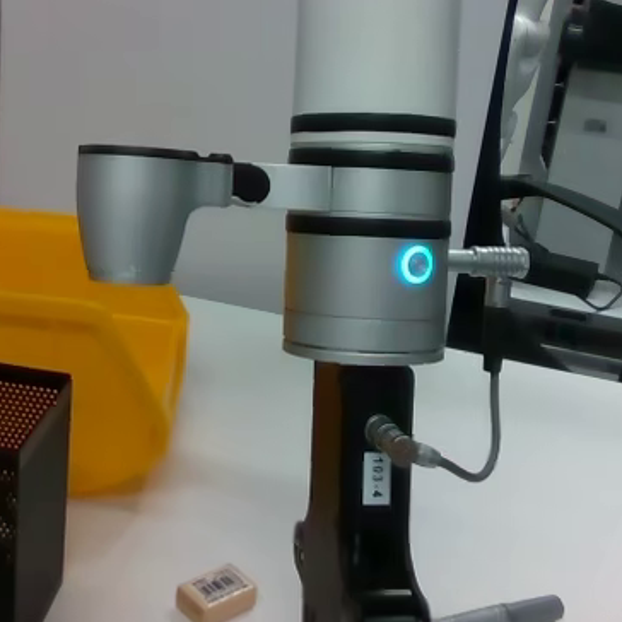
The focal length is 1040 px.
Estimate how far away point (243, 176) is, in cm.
36.5
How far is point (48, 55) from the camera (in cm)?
84.2
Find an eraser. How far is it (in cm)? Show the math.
Location: (216, 592)
Edge pixels: (183, 613), (251, 579)
Size in the image = sqrt((251 - 183)^2 + (613 - 579)^2) = 76 px
True size: about 3.5 cm
Depth = focal length * true size / size in the image = 1040 * 3.5 / 76 = 47.9 cm
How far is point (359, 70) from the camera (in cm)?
36.4
